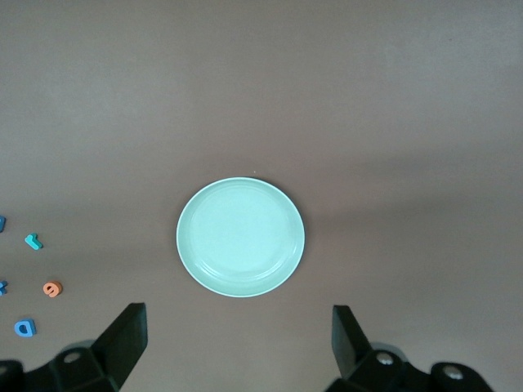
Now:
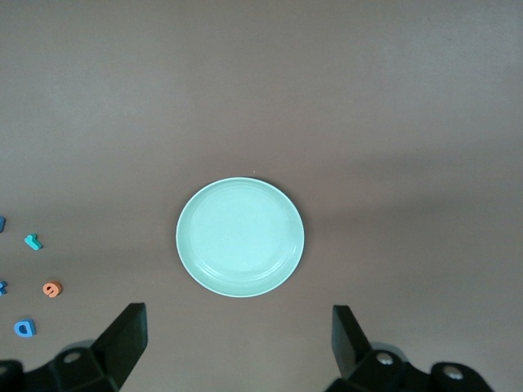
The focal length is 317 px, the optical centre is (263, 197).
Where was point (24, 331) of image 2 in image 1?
[25, 331]
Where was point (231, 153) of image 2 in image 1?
[232, 153]
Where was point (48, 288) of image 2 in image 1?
[48, 288]
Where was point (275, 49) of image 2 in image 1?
[276, 49]
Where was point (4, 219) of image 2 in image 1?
[4, 218]
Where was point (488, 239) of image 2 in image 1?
[488, 239]
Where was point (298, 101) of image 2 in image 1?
[299, 101]
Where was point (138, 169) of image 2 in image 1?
[139, 169]
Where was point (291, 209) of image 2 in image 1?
[291, 209]
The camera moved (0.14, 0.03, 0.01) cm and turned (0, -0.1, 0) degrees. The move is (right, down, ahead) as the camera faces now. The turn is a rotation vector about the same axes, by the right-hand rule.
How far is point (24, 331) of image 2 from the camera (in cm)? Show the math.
Match in image 1: (25, 331)
Lens distortion: small
Corrected for the turn = (25, 331) rotated by (0, 0.1, 0) degrees = (26, 331)
Disparity in x = 26 - 24 = 2 px, too small to triangulate
Depth by eye ≈ 55.1 cm
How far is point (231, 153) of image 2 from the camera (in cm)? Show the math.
Match in image 1: (232, 153)
Lens distortion: small
Corrected for the turn = (232, 153) rotated by (0, 0.1, 0) degrees = (233, 153)
Disparity in x = 233 - 231 = 2 px, too small to triangulate
Depth by eye ≈ 47.8 cm
